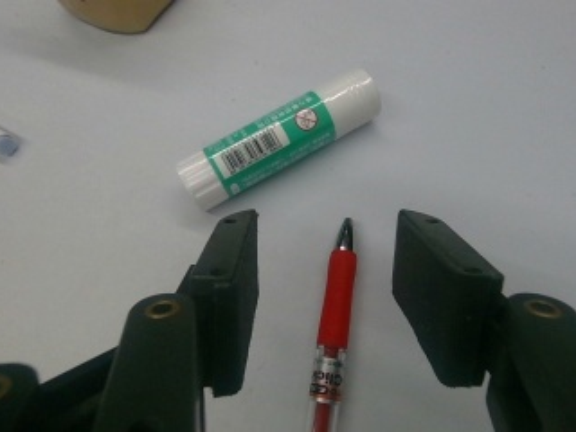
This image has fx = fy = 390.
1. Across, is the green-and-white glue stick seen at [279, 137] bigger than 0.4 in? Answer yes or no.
yes
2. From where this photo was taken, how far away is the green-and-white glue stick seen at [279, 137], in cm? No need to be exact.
Estimated at 17 cm.
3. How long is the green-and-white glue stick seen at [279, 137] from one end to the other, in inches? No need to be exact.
4 in end to end.
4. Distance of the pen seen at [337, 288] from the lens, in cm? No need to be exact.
Somewhere near 15 cm.
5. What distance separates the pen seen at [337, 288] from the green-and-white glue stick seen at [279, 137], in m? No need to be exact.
Roughly 0.07 m in a straight line.
